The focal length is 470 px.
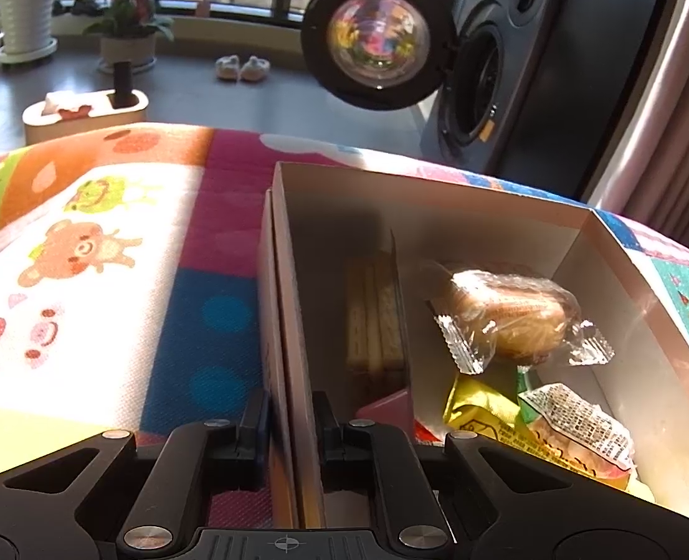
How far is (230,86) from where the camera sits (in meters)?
1.800

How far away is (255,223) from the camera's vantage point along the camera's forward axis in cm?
27.1

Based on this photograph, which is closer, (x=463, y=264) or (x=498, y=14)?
(x=463, y=264)

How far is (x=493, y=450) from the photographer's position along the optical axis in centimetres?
8.5

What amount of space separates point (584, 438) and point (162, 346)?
0.186 meters

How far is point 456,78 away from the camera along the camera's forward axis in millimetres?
1354

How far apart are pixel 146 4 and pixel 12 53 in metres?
0.721

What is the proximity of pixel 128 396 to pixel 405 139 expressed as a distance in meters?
1.729

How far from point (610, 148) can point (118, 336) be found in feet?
2.460

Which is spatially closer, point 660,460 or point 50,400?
point 50,400

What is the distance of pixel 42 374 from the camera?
0.543ft

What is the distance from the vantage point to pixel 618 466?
0.517 feet

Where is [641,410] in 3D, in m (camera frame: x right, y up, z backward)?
(0.164, -0.068, -0.208)

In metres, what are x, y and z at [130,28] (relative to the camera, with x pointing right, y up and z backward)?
(-0.883, 1.097, -1.639)

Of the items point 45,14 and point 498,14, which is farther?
point 45,14

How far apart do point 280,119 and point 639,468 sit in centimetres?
166.0

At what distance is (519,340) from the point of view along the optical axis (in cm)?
20.9

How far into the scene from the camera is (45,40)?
1.672 meters

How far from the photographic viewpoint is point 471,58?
1.263 metres

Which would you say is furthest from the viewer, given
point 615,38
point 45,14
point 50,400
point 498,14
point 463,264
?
point 45,14

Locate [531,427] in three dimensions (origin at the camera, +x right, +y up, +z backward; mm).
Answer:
(77, -58, -172)

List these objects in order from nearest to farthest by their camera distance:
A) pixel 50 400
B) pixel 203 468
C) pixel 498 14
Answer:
pixel 203 468 < pixel 50 400 < pixel 498 14

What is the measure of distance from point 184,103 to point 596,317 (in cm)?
171.0
